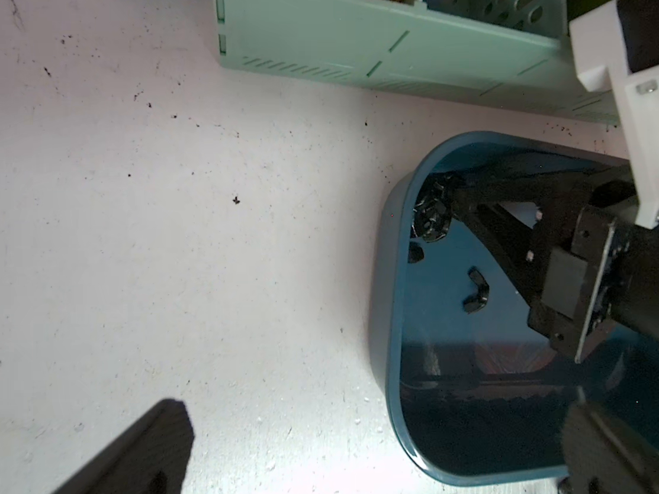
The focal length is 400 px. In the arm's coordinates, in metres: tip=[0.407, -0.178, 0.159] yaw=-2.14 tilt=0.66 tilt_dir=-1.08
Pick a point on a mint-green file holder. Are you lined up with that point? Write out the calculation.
Mint-green file holder: pixel (328, 41)
Spot straight below the gripper: (287, 317)
Offset right in the picture ~ 0.008 m
Offset up in the picture ~ 0.130 m
Picture right, in the arm's axes = (cos(yaw), sin(yaw)) = (cos(-2.14), sin(-2.14)) = (-0.539, -0.842)
Picture up, in the arm's axes = (-sin(yaw), cos(yaw)) = (0.842, -0.539)
Move = offset right * picture right + offset up * picture up = 0.008 * (-0.539, -0.842) + 0.130 * (0.842, -0.539) = (0.105, -0.077) m
Goal = tip + move = (0.407, -0.178) + (0.105, -0.077) = (0.512, -0.255) m
Length of the move = sqrt(0.105**2 + (-0.077)**2) = 0.130 m
Lined up (within 0.02 m)? 0.130 >= 0.02, so no
